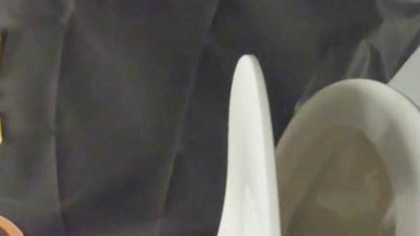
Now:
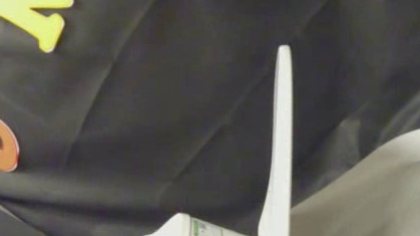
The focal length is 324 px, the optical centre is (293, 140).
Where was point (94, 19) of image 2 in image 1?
[20, 100]
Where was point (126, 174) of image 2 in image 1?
[121, 223]
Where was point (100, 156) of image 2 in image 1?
[90, 215]
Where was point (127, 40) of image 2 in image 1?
[57, 106]
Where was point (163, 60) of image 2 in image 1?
[96, 112]
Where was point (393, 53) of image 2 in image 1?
[306, 24]
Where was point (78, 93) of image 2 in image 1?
[43, 167]
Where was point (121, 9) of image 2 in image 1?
[38, 81]
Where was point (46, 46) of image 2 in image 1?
out of view
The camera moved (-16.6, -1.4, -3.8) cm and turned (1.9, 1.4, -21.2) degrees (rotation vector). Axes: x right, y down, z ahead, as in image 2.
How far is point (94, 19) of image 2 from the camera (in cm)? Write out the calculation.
In image 1: (20, 100)
Lens distortion: too large to triangulate
Depth ≈ 73.2 cm
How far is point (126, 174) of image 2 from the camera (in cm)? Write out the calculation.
In image 1: (121, 223)
Lens distortion: too large to triangulate
Depth ≈ 111.8 cm
